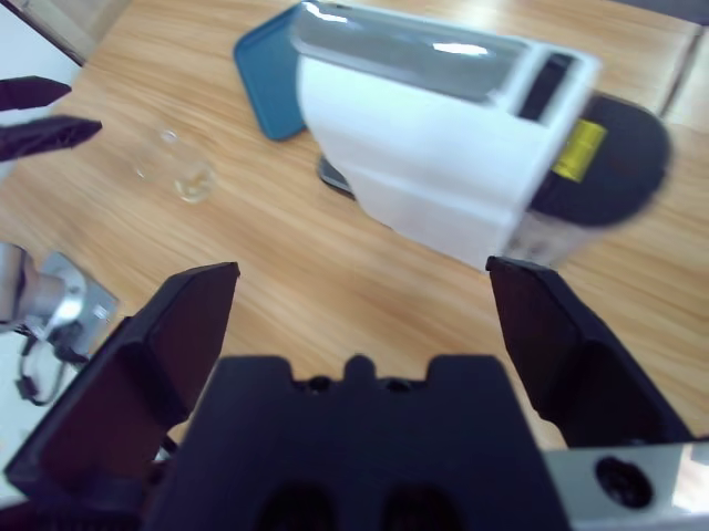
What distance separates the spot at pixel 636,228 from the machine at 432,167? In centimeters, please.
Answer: 27.7 cm
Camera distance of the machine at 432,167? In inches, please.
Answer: 9.5 in
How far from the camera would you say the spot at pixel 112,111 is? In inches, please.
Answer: 24.0 in
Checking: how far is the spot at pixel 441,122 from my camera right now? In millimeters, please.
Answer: 211 mm
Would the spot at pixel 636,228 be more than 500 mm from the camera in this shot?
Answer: No
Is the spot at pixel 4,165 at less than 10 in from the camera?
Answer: No
